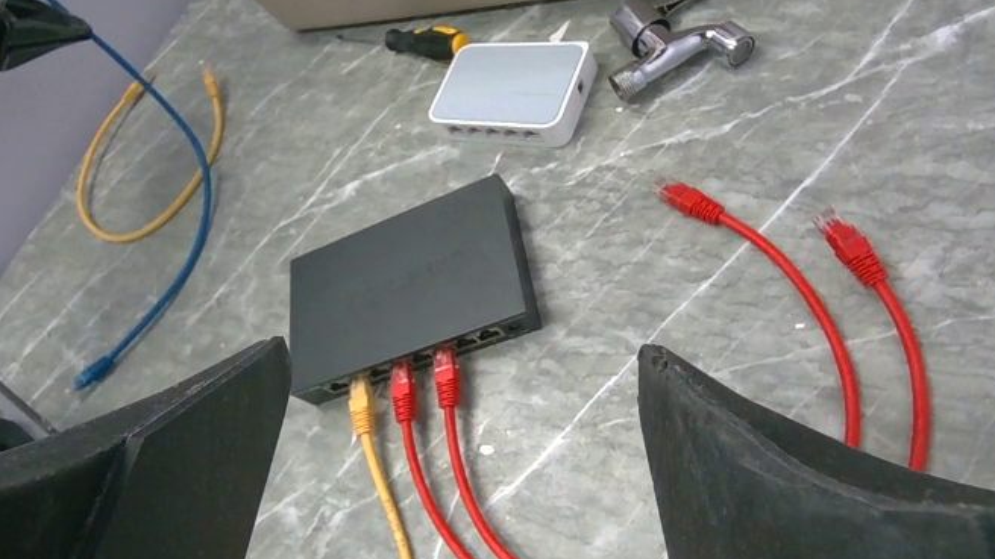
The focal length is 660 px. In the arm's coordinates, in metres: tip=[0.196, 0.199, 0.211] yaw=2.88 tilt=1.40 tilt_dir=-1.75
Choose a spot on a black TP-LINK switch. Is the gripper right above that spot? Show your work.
Black TP-LINK switch: at (416, 285)
Going straight down, the gripper lands at: (662, 504)
Gap right in the image ≈ -0.124 m
Gap up in the image ≈ 0.131 m
Image right, in the arm's axes = (cos(yaw), sin(yaw)) = (cos(2.88), sin(2.88)) = (-0.966, 0.259)
Image up, in the arm's axes = (-sin(yaw), cos(yaw)) = (-0.259, -0.966)
Move = gap right * image right + gap up * image up = -0.124 * (-0.966, 0.259) + 0.131 * (-0.259, -0.966) = (0.086, -0.159) m
Target = tip + move = (0.196, 0.199) + (0.086, -0.159) = (0.282, 0.040) m
Distance to move = sqrt(0.086^2 + (-0.159)^2) = 0.181 m
Lined up (within 0.02 m)? 0.181 >= 0.02, so no
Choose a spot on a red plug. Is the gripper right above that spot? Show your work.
Red plug: at (446, 364)
Going straight down, the gripper lands at: (662, 504)
Gap right in the image ≈ -0.107 m
Gap up in the image ≈ 0.081 m
Image right, in the arm's axes = (cos(yaw), sin(yaw)) = (cos(2.88), sin(2.88)) = (-0.966, 0.259)
Image up, in the arm's axes = (-sin(yaw), cos(yaw)) = (-0.259, -0.966)
Move = gap right * image right + gap up * image up = -0.107 * (-0.966, 0.259) + 0.081 * (-0.259, -0.966) = (0.082, -0.106) m
Target = tip + move = (0.196, 0.199) + (0.082, -0.106) = (0.278, 0.093) m
Distance to move = sqrt(0.082^2 + (-0.106)^2) = 0.134 m
Lined up (within 0.02 m)? 0.134 >= 0.02, so no
